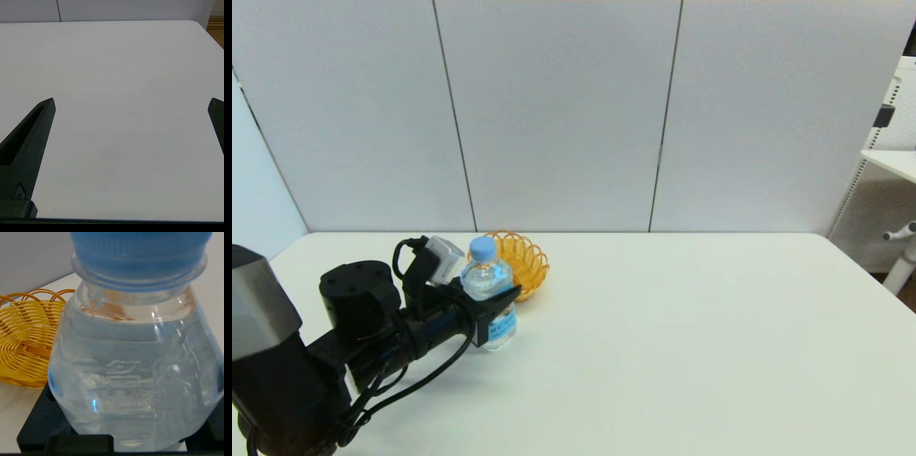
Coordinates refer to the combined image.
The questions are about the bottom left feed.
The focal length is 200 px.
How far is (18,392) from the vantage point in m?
0.207

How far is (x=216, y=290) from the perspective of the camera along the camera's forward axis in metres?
0.310

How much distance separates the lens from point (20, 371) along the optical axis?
207 mm

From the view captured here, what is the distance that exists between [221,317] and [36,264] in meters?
0.293

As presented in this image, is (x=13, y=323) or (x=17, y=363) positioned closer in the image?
(x=17, y=363)

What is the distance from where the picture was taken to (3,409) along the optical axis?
0.196 meters

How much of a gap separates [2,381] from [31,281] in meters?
0.219

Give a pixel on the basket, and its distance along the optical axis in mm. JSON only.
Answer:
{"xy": [9, 338], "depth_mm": 236}

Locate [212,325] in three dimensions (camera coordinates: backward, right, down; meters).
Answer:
(-0.259, 0.130, -0.024)

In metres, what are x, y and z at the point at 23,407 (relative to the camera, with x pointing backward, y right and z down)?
(-0.196, -0.088, 0.062)

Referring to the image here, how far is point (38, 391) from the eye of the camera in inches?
8.14

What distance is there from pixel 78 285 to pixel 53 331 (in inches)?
5.10

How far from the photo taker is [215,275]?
1.115ft

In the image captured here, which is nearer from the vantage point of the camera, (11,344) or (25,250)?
(11,344)

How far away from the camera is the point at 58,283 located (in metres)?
0.353

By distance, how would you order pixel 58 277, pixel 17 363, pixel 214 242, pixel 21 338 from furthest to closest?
pixel 214 242 → pixel 58 277 → pixel 21 338 → pixel 17 363

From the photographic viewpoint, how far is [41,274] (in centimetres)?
34.2

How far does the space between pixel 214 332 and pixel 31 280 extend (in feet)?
0.956
